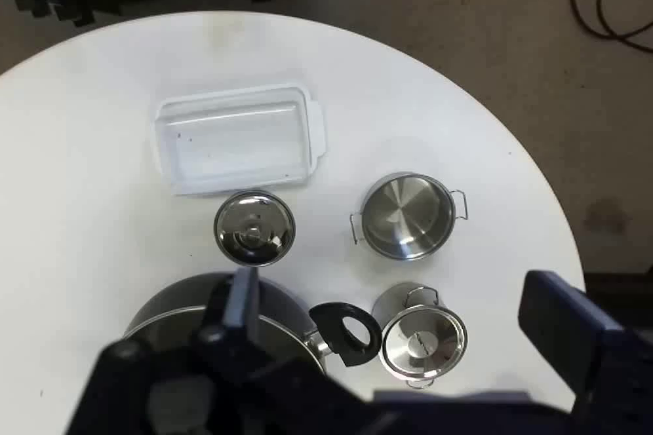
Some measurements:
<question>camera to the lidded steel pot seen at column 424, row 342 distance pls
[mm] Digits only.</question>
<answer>541</answer>
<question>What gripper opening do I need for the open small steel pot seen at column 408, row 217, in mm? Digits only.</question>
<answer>103</answer>
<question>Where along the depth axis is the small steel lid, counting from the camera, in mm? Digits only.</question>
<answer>550</answer>
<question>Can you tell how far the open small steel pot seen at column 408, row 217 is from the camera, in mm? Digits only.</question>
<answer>538</answer>
